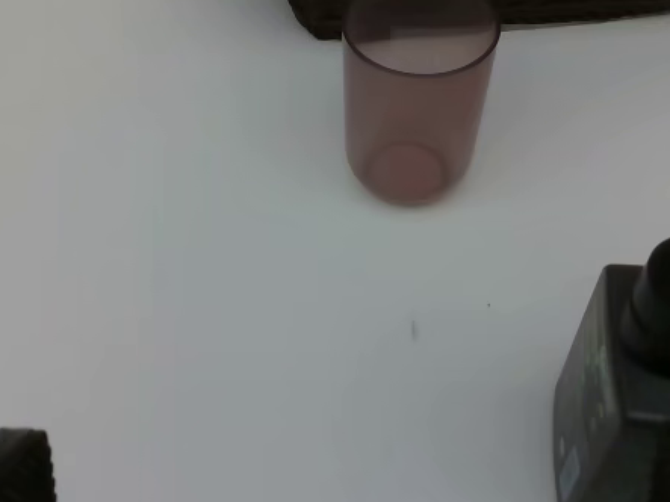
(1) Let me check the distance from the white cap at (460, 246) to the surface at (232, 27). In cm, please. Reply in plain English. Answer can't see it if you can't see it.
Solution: can't see it
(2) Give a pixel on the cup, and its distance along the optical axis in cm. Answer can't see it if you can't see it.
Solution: (419, 86), 36.8cm
